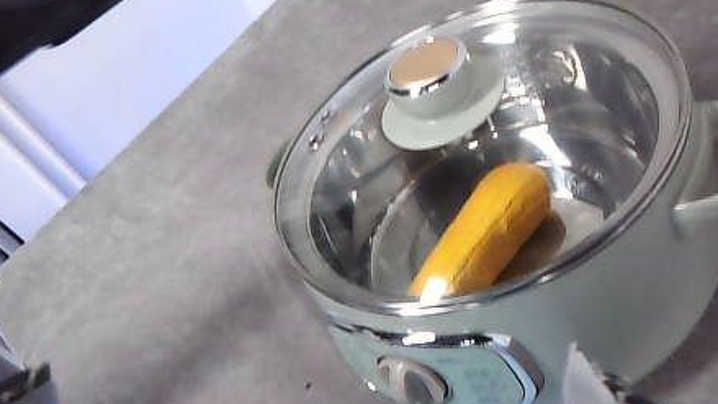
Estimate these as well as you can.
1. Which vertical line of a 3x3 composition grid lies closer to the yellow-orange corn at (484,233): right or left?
Right
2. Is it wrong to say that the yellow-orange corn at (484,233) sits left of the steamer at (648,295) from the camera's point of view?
No
